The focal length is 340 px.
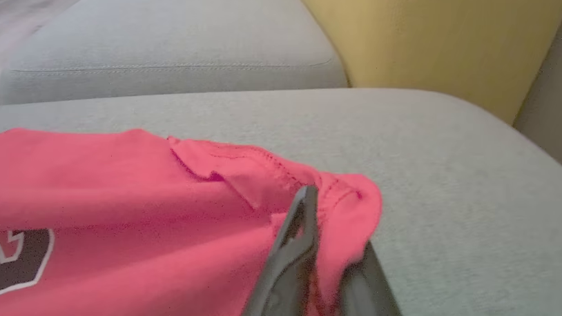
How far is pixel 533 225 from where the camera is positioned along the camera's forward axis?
0.741 ft

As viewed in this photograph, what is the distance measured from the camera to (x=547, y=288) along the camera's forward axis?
0.18 meters

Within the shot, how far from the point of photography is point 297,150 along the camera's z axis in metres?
0.28

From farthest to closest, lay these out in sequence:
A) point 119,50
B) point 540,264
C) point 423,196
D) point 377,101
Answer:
point 119,50 > point 377,101 > point 423,196 > point 540,264

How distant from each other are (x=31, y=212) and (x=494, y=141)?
0.37 meters

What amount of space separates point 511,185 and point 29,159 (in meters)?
0.35

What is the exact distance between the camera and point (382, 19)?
1.679 feet

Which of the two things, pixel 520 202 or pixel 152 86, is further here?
pixel 152 86

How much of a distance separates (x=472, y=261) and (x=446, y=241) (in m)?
0.02

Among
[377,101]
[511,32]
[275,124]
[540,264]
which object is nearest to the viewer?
[540,264]

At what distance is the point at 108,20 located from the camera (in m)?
0.62

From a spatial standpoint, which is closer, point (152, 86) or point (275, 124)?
point (275, 124)

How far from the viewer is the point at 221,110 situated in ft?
1.15

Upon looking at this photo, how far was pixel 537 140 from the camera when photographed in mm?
563

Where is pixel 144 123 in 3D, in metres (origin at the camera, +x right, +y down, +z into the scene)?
(-0.120, -0.030, 0.317)

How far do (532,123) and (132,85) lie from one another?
26.72 inches

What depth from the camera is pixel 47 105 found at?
0.35 meters

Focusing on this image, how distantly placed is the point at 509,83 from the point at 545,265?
0.45 metres

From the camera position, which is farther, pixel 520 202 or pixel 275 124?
pixel 275 124

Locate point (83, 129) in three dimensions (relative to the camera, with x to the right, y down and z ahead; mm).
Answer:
(-168, -24, 310)

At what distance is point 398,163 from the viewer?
278 mm

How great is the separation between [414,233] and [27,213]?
20.6 centimetres

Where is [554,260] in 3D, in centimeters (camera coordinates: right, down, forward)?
(17.9, 6.7, 20.0)
